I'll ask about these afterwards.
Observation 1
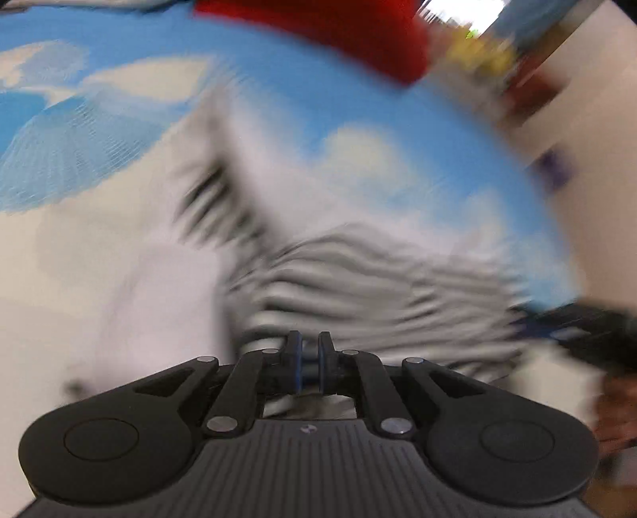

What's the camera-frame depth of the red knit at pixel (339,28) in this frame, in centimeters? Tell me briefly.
48.9 cm from the camera.
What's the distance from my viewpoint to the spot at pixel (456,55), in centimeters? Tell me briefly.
About 92.7 cm.
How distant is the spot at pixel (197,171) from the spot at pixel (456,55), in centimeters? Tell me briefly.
About 131.1 cm.
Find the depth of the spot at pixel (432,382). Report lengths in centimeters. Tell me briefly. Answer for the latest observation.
It's about 7.7 cm away.
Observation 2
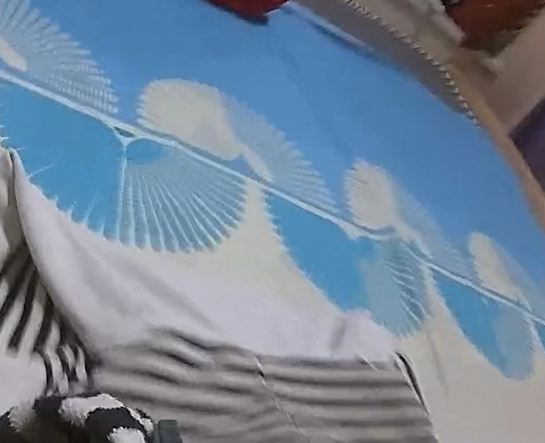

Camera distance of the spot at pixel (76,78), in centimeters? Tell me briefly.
Roughly 59.3 cm from the viewpoint.
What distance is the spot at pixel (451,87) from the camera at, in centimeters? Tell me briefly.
It's about 169.7 cm away.
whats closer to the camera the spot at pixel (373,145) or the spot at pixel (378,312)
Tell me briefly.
The spot at pixel (378,312).
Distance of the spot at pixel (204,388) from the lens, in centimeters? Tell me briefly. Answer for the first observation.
That's 7.9 cm.
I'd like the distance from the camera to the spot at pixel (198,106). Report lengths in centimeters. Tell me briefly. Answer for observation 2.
Its depth is about 71.5 cm.
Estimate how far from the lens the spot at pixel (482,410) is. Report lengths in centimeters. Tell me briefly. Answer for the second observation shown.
Looks like 68.2 cm.
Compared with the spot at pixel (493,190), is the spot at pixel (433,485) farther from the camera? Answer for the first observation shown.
no
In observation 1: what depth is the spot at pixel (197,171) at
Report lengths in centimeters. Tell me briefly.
Estimated at 22.7 cm.
